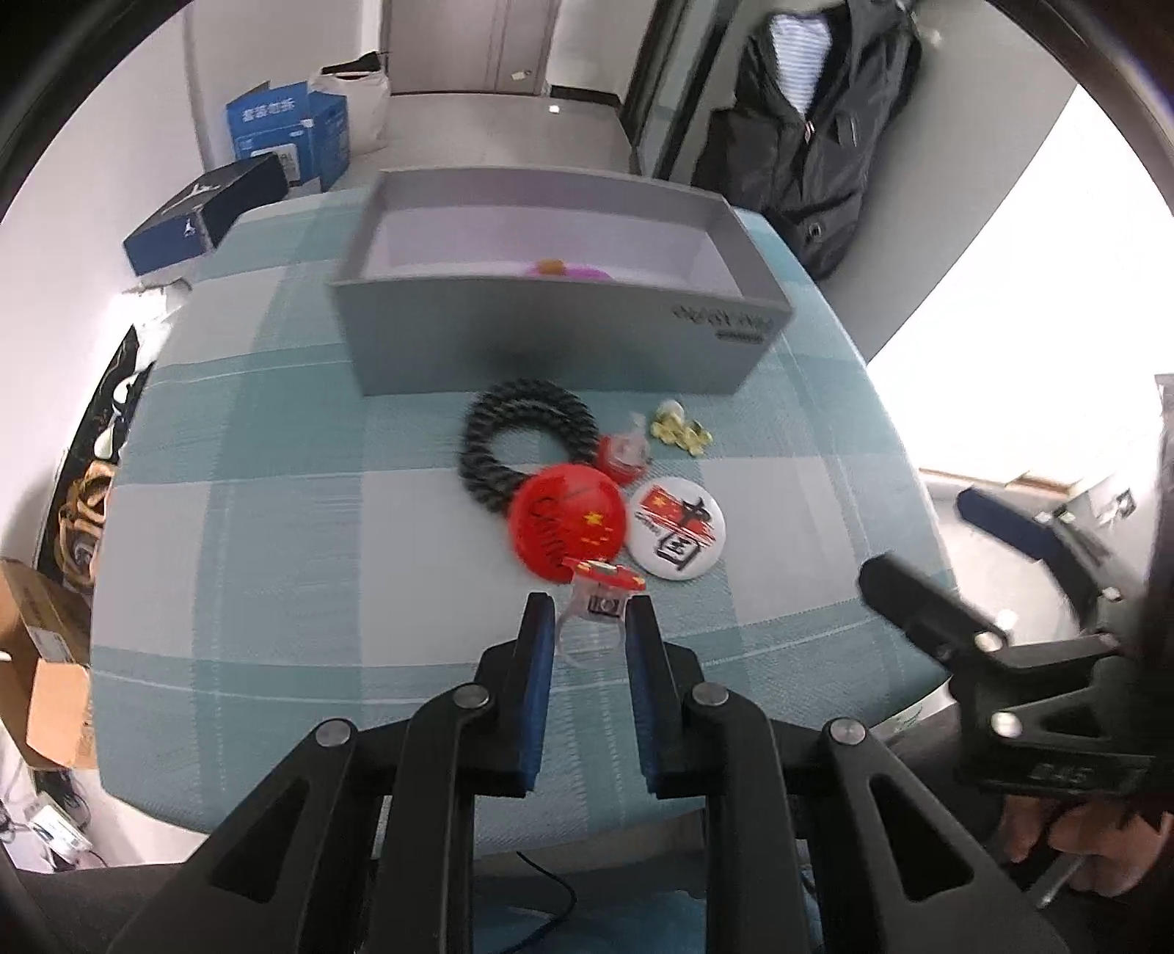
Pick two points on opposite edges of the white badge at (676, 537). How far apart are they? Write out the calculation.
Physical size ≈ 4.2 cm
Edge pixels: (676, 477), (676, 581)
Size in pixels = 581 - 477 = 104 px
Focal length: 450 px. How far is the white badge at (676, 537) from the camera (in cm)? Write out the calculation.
Depth = focal length × physical size / size in pixels = 450 × 4.2 / 104 = 18.2 cm
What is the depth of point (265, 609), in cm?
13.0
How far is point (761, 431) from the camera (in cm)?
21.0
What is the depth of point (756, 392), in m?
0.221
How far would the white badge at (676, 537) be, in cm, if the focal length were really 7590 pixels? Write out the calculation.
Depth = focal length × physical size / size in pixels = 7590 × 4.2 / 104 = 306.5 cm
